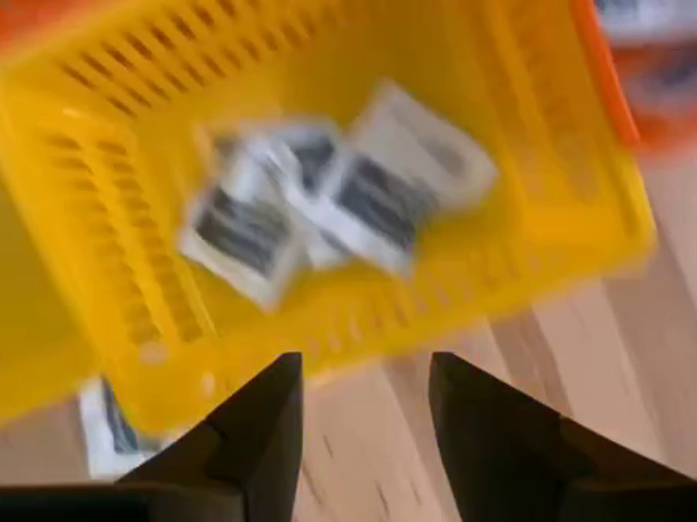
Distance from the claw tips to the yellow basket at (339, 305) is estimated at 72 millimetres.
